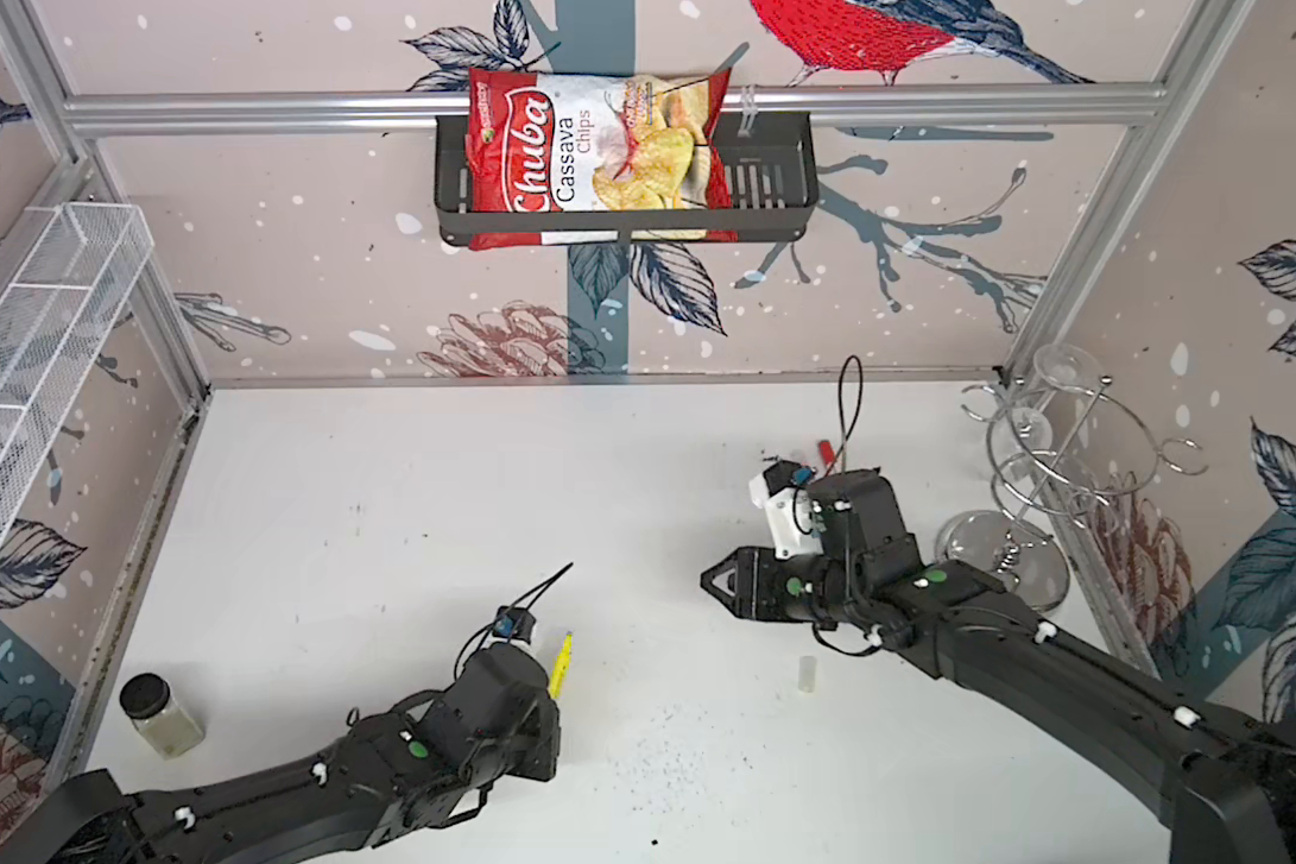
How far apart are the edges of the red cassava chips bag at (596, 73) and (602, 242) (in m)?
0.165
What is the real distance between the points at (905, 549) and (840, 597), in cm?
6.7
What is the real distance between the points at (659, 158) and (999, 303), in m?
0.589
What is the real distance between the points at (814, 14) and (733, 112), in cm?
12.8
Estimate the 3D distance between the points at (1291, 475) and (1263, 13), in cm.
45.8
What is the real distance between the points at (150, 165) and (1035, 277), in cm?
112.5
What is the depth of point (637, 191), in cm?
89.9
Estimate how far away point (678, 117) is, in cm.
87.0
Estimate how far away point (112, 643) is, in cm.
103.1
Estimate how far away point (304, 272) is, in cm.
113.5
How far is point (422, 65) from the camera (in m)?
0.934
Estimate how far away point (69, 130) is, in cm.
94.5
